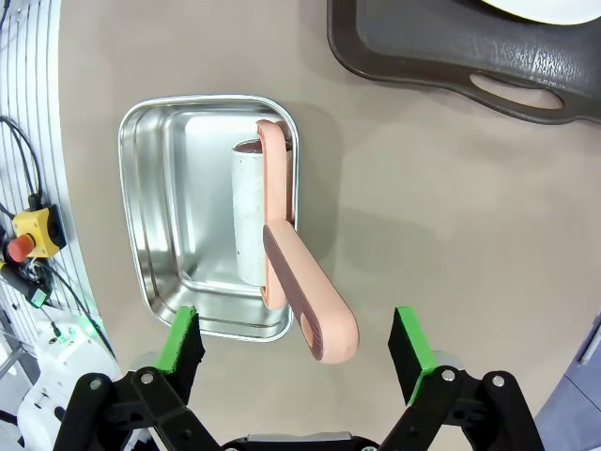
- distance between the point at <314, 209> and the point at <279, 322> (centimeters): 9
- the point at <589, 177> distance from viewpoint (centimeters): 22
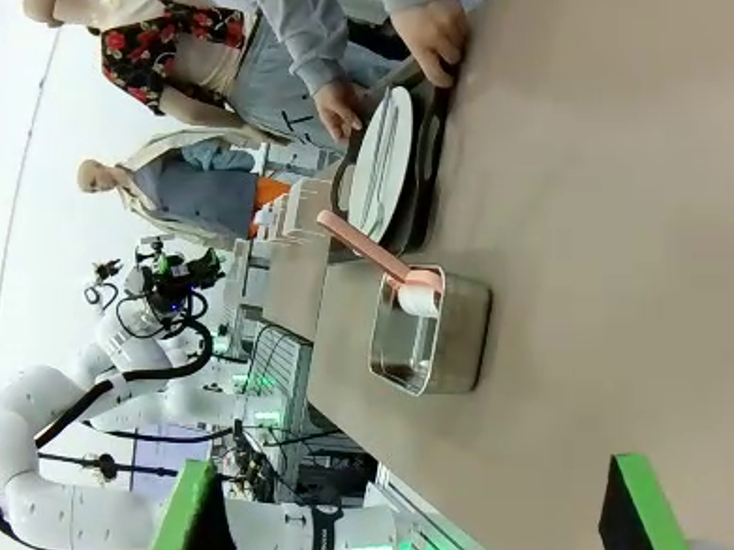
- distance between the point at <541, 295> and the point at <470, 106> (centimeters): 30
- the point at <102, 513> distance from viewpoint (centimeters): 94
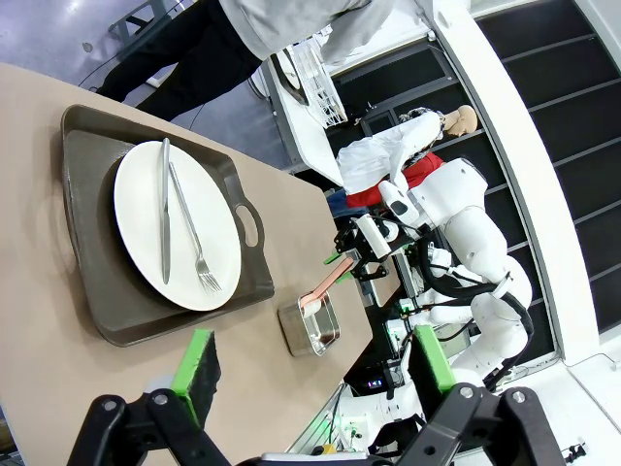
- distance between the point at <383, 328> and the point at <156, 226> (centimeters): 181
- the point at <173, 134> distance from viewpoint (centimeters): 55
